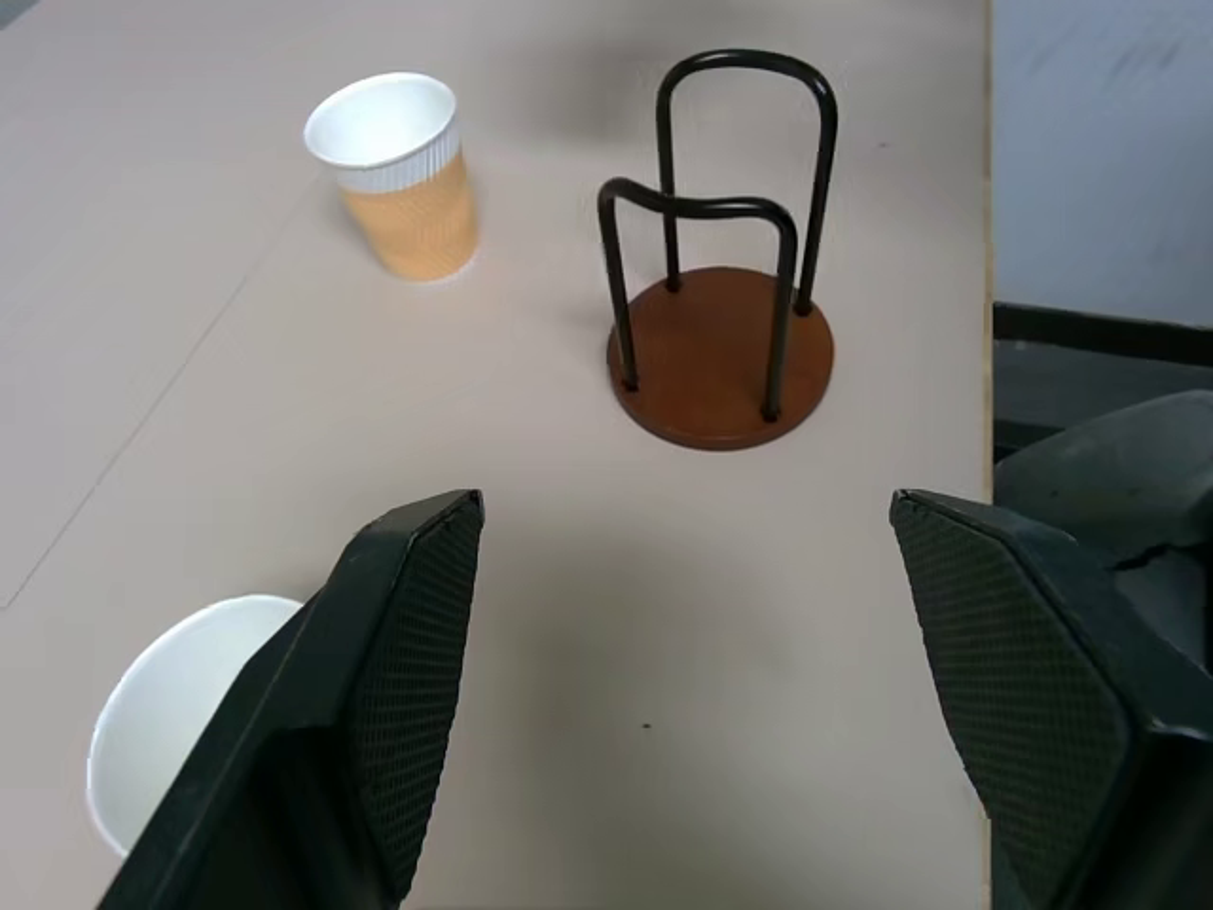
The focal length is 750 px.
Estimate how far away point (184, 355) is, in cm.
38.3
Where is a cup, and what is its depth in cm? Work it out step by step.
Pixel: (385, 133)
Opposite edges: (356, 84), (469, 258)
Size in pixels = √((469 − 356)² + (258 − 84)²) = 207 px
Real size ≈ 9.9 cm
Distance = focal length × real size ÷ size in pixels = 750 × 9.9 ÷ 207 = 35.9 cm
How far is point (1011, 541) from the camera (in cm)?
7.6
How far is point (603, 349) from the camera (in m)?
0.351
